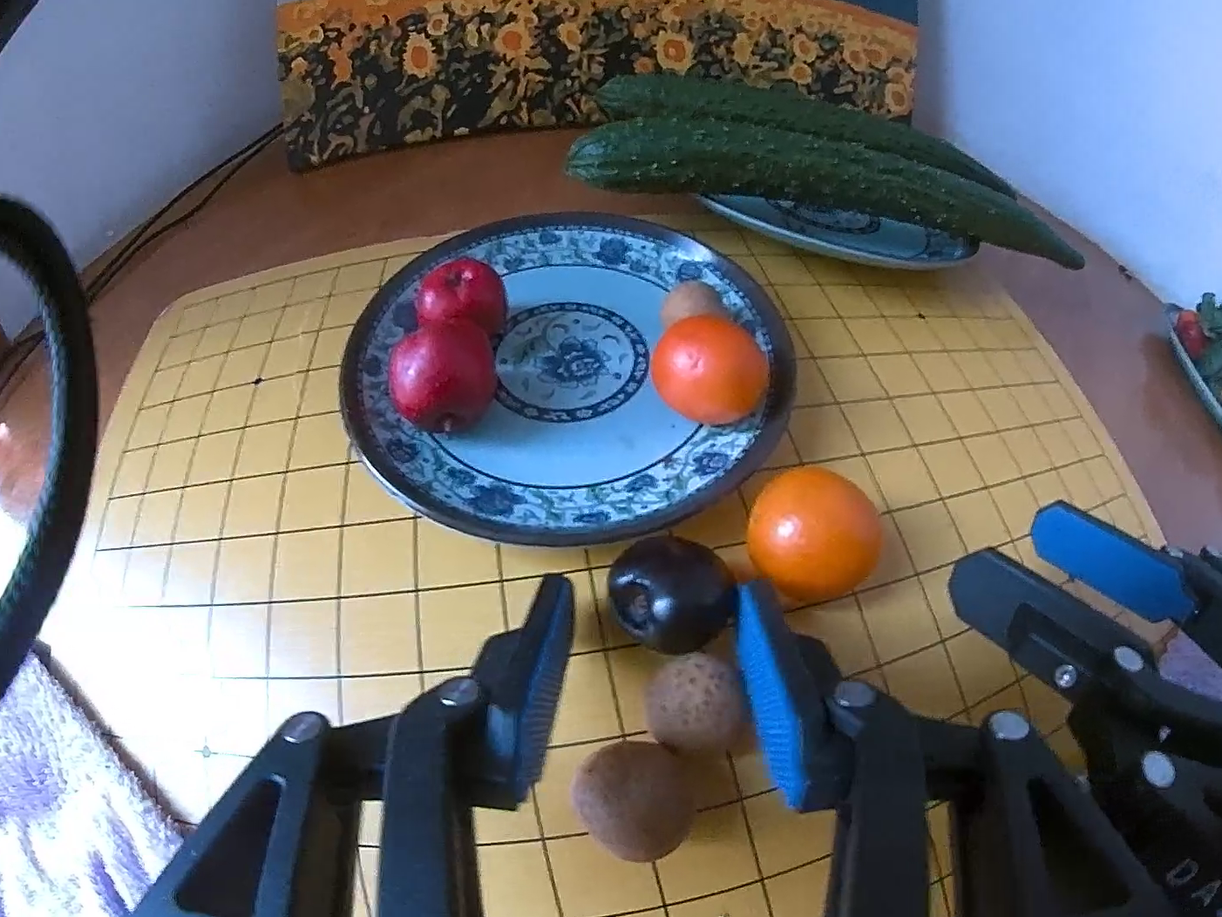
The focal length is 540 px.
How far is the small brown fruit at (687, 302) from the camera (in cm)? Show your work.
True span ≈ 1.9 cm
Opposite edges: (661, 307), (719, 297)
Span in pixels = √((719 - 661)² + (307 - 297)²) = 59 px
Distance = focal length × true span / span in pixels = 540 × 1.9 / 59 = 17.4 cm
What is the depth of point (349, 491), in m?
0.143
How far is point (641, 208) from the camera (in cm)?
24.8
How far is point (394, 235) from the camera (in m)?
0.227
